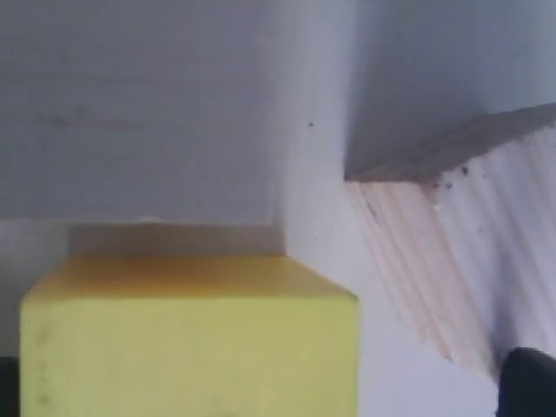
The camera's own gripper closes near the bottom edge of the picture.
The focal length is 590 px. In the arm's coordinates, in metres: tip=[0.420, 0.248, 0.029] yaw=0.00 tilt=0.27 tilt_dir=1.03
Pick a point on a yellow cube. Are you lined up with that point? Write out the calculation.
Yellow cube: pixel (187, 406)
Spot straight below the gripper: (264, 397)
Gap right in the image ≈ -0.015 m
Gap up in the image ≈ 0.004 m
Image right, in the arm's axes = (cos(yaw), sin(yaw)) = (cos(0.00), sin(0.00)) = (1.000, 0.000)
Image up, in the arm's axes = (-sin(yaw), cos(yaw)) = (0.000, 1.000)
Move = gap right × image right + gap up × image up = -0.015 × (1.000, 0.000) + 0.004 × (0.000, 1.000) = (-0.015, 0.004) m
Goal = tip + move = (0.420, 0.248) + (-0.015, 0.004) = (0.405, 0.252) m
Distance to move = √((-0.015)² + 0.004²) = 0.016 m
Lined up (within 0.02 m)? 0.016 < 0.02, so yes
